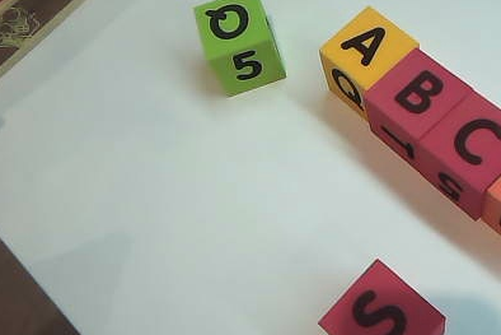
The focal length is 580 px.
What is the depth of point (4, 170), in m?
0.47
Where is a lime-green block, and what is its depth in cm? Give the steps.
Pixel: (238, 38)
Endpoints: (205, 54), (272, 31)
Span in pixels = √((272 - 205)² + (54 - 31)²) = 71 px
Physical span ≈ 5.1 cm
Depth = focal length × physical span / span in pixels = 580 × 5.1 / 71 = 41.7 cm
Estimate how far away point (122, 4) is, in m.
0.52
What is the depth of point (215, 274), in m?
0.40
